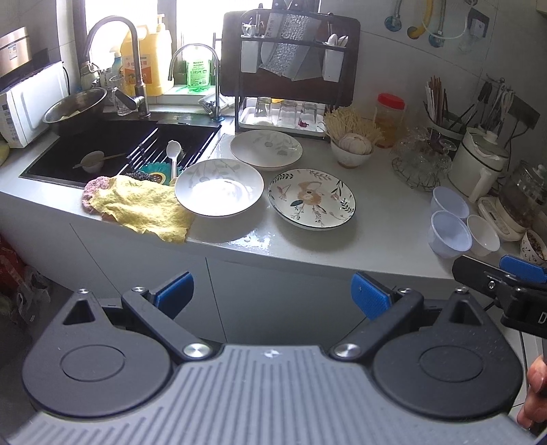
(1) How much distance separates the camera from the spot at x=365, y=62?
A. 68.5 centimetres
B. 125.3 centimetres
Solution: A
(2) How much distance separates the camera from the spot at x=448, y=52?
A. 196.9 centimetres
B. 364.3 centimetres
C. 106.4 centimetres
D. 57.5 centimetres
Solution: D
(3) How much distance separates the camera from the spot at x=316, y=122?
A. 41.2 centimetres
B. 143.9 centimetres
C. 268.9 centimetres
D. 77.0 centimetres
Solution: D
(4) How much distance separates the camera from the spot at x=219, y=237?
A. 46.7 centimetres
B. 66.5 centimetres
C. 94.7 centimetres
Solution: A
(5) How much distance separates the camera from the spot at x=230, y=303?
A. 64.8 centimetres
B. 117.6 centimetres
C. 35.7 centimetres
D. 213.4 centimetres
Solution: A
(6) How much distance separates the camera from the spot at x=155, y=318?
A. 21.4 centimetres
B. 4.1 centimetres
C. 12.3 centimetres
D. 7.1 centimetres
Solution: D
